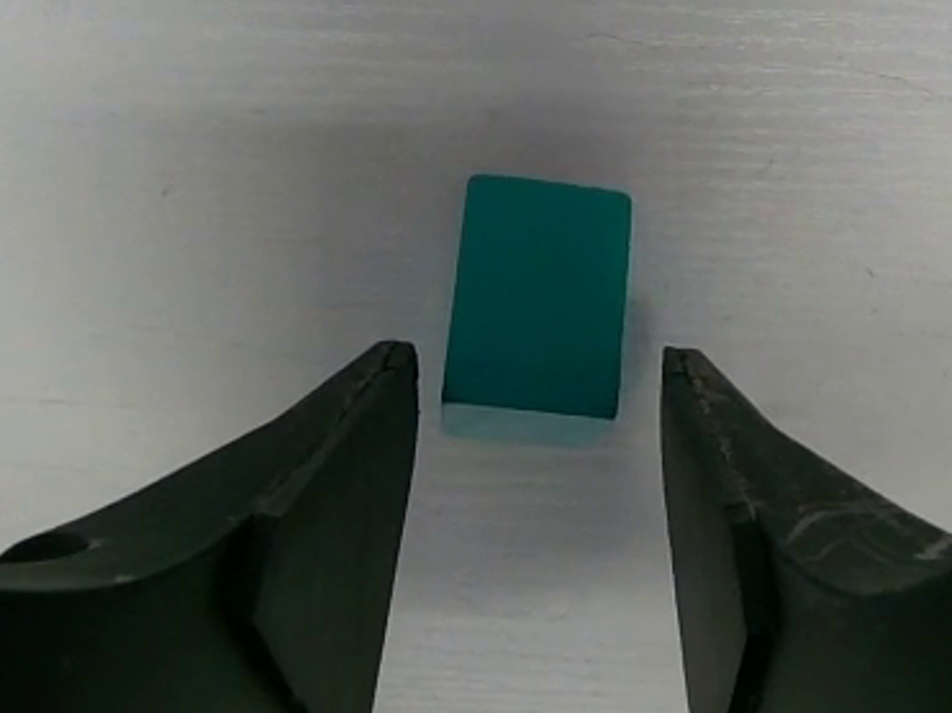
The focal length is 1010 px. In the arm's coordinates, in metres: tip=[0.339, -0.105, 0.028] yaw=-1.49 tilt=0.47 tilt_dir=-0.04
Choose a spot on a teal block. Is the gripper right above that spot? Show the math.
Teal block: pixel (535, 337)
Going straight down, the gripper lands at: (534, 368)
Gap right in the image: about 0.000 m
Gap up in the image: about 0.007 m
Image right, in the arm's axes = (cos(yaw), sin(yaw)) = (cos(-1.49), sin(-1.49)) = (0.081, -0.997)
Image up, in the arm's axes = (-sin(yaw), cos(yaw)) = (0.997, 0.081)
Move = gap right * image right + gap up * image up = 0.000 * (0.081, -0.997) + 0.007 * (0.997, 0.081) = (0.007, 0.001) m
New position = tip + move = (0.339, -0.105) + (0.007, 0.001) = (0.346, -0.104) m
Length of the move = sqrt(0.007^2 + 0.001^2) = 0.007 m
Lined up (within 0.02 m)? 0.007 < 0.02, so yes
